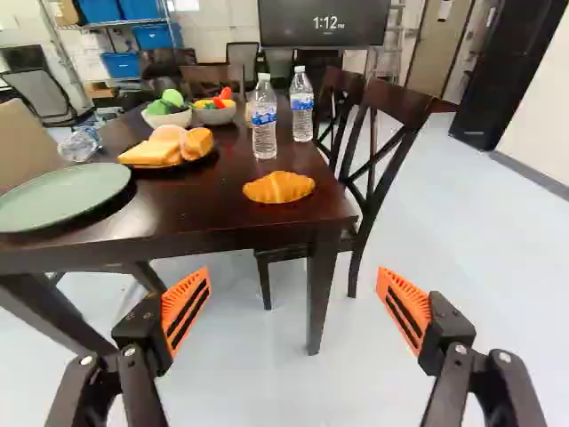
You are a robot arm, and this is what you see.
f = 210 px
Q: From the camera's viewpoint, is point (464,365) closer in than the round grey-green plate located at (61,198)?
A: Yes.
Q: Tell me the distance between the camera and the dark dish located at (186,164).
A: About 55.1 centimetres.
Q: Can you see whether the golden bun located at (196,141) or point (172,14) is farther from the camera?
A: Point (172,14).
Q: Between point (71,278) and point (380,38), how much farther out is the latter?
A: About 155.9 centimetres.
Q: How far back from the lens is point (484,226)?
A: About 142.6 centimetres.
